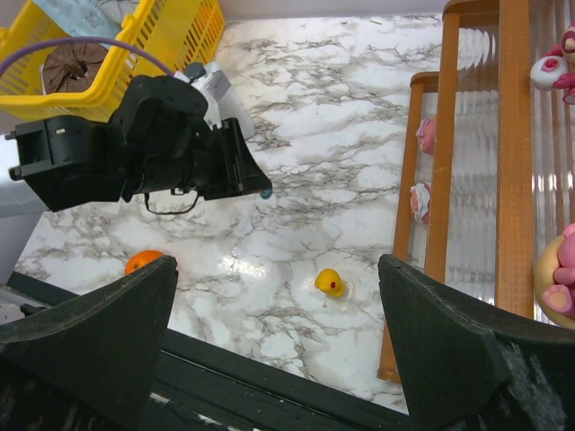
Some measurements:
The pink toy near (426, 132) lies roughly 446 millimetres from the fingertips.
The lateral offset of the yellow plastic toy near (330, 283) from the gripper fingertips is 64 millimetres right.
